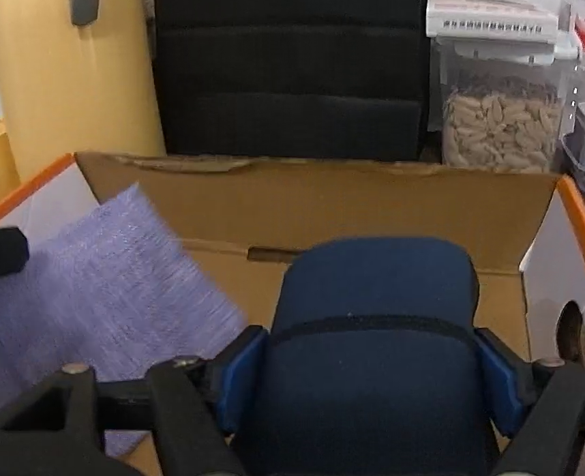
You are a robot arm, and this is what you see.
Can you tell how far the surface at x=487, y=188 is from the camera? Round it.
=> 26 cm.
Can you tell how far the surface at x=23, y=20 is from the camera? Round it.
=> 31 cm.
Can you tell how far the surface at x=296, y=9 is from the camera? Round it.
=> 40 cm.
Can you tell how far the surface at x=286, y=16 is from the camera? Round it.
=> 40 cm.
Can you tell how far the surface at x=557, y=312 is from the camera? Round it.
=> 22 cm.
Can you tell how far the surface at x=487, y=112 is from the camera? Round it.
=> 37 cm.
